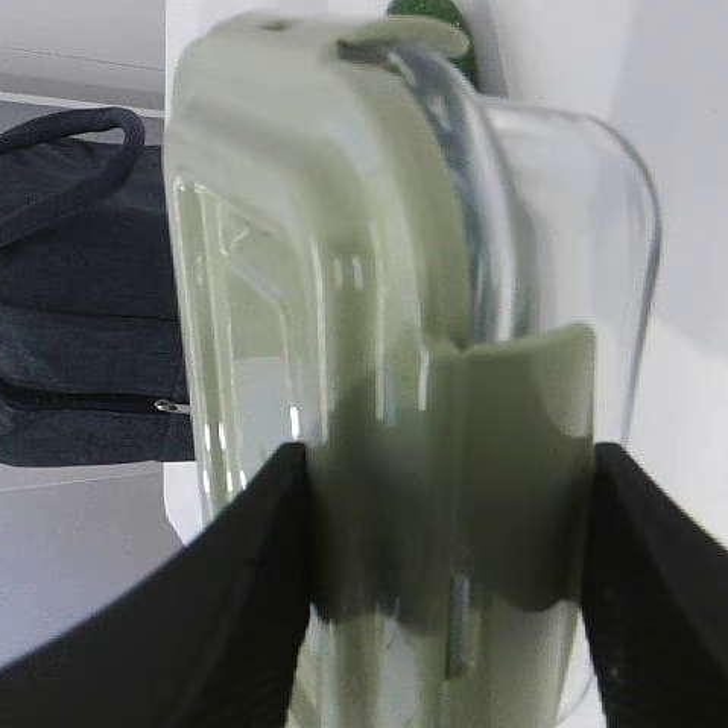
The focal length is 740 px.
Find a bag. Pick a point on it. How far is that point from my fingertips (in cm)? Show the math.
Where the fingertips would meet: pixel (446, 491), depth: about 12.1 cm
Bag: pixel (73, 348), depth: about 37.8 cm
Forward = object depth - fingertip depth = 37.8 - 12.1 = 25.7 cm
Right of the fingertips: about -19.0 cm
Down from the fingertips: about -1.9 cm
Total distance = sqrt(forward^2 + right^2 + down^2) = sqrt(25.7^2 + (-19.0)^2 + (-1.9)^2) = 32.0 cm
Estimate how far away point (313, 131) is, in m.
0.10
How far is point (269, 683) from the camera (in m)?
0.09
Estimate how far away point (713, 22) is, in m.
0.21
